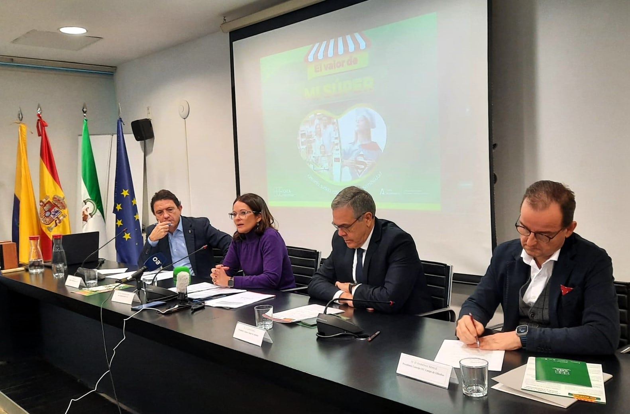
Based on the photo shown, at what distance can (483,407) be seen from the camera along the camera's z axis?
1160 mm

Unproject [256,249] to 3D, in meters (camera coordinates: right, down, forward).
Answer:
(-0.32, 0.23, 2.86)

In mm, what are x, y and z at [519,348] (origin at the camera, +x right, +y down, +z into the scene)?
(586, 404, 1485)

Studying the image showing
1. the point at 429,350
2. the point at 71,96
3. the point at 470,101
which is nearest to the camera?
the point at 429,350

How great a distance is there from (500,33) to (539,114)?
527mm

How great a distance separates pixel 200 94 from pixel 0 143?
7.12ft

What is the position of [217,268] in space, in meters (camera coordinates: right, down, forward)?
(-0.50, 0.31, 2.64)

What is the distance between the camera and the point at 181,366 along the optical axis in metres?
2.22

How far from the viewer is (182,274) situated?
2.28 metres

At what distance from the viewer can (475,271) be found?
3053 millimetres

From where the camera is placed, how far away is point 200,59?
4.95 metres

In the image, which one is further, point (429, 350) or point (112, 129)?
point (112, 129)

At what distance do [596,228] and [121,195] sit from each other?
426 centimetres

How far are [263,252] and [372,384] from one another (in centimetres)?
157

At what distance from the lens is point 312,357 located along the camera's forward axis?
1547 millimetres

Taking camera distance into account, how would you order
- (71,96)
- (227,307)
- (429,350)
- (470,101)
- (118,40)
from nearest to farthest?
(429,350) < (227,307) < (470,101) < (118,40) < (71,96)

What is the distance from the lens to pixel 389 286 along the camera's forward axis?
211 cm

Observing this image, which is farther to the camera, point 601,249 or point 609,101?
point 609,101

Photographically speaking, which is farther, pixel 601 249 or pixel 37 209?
pixel 37 209

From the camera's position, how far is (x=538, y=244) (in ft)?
5.22

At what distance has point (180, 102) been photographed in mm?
5219

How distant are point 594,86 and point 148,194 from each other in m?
4.55

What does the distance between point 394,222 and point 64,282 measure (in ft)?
6.71
